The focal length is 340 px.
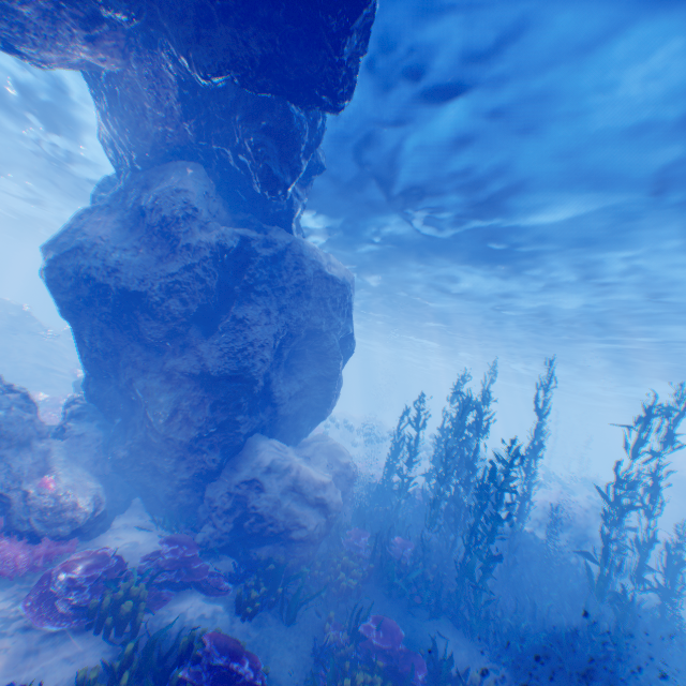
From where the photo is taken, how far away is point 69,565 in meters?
6.62

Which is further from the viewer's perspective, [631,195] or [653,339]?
[653,339]

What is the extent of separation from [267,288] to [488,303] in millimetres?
15157

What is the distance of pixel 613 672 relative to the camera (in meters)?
8.67

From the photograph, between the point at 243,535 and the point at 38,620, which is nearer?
the point at 38,620

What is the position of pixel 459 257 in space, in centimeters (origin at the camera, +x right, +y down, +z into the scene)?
(541, -397, 1596)

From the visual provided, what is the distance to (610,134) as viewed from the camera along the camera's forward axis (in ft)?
25.6

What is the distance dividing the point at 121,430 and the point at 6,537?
12.1 feet

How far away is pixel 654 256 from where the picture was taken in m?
11.7

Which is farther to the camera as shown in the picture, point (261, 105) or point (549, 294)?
point (549, 294)

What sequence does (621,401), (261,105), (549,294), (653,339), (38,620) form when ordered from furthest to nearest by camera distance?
(621,401)
(653,339)
(549,294)
(261,105)
(38,620)

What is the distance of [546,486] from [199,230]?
84.4 feet

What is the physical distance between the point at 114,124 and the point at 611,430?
329 ft

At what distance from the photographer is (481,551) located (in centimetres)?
910

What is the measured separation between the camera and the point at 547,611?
10070mm

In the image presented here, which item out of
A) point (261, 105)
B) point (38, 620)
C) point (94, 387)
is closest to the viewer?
point (38, 620)

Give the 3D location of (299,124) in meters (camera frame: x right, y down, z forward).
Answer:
(-1.02, -5.13, 8.07)

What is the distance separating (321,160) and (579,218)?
837 cm

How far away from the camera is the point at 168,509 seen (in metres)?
10.4

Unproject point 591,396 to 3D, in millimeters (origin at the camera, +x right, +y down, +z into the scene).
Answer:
(30407, 6502, 42031)

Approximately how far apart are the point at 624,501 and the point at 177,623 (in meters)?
33.3

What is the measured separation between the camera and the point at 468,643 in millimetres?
9023

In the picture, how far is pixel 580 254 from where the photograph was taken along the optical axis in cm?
1287
